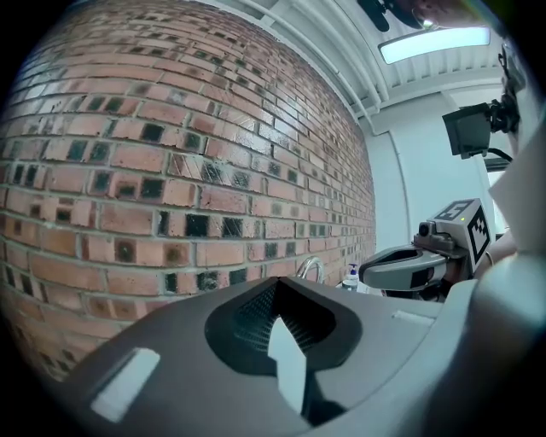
I need to know: is the point at column 171, row 281 nearer the camera than the point at column 224, row 167 is? Return a boolean.
True
I need to know: is the point at column 223, row 259 nearer the camera than the point at column 349, row 281 is? Return a boolean.
True
I need to know: is the point at column 373, row 148 nearer the camera than the point at column 217, row 160 is? Return a boolean.
False
Please compute the straight-line distance between the point at column 171, row 281 and the point at column 349, row 281.
About 28.0 inches.
Give the depth of the point at column 382, row 128 relative to the camera.
About 45.6 inches.
Distance from the point at column 224, row 167 to the point at column 373, row 148?
About 72.2 inches.
Find the real distance, not the image one, between the point at column 382, row 128 and the point at column 217, row 160.
About 79.2 inches.
